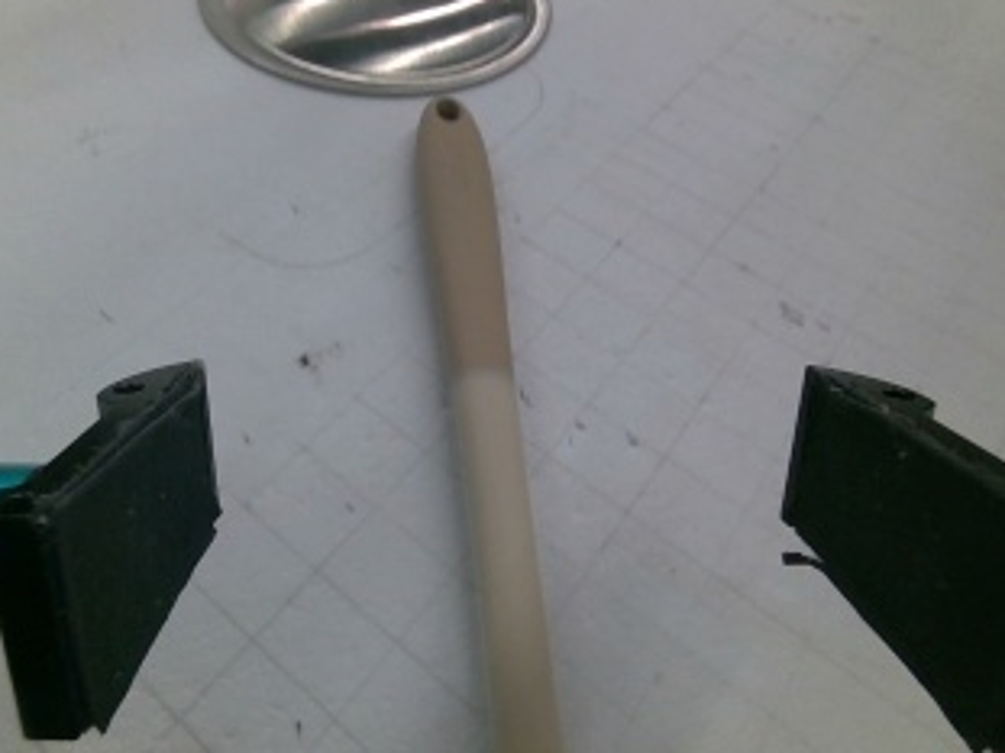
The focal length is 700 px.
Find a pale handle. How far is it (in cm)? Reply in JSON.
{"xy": [457, 195], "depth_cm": 21.0}
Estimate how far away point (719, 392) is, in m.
0.20
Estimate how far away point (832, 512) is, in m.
0.09
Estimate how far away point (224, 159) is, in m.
0.23
